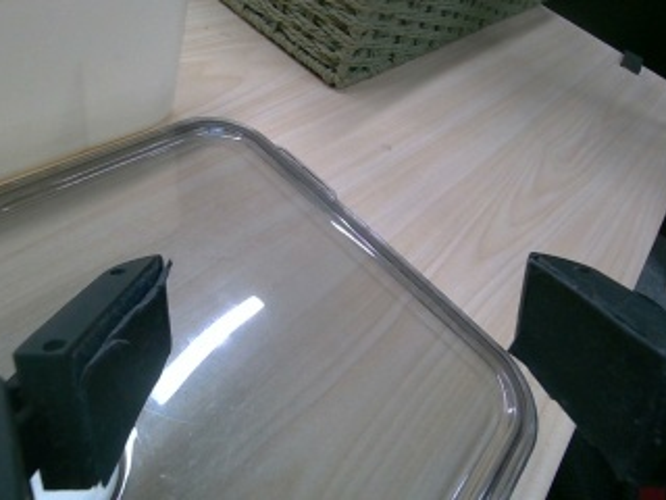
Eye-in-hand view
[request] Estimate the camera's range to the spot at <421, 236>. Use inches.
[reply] Looks like 9.0 inches.
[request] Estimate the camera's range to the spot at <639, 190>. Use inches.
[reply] Looks like 13.0 inches.
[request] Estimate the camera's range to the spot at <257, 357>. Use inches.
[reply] Looks like 6.4 inches.
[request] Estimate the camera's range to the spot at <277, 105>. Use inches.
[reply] Looks like 10.0 inches.
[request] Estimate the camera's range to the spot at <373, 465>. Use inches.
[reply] Looks like 6.0 inches.
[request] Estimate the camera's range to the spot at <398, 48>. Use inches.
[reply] Looks like 12.1 inches.
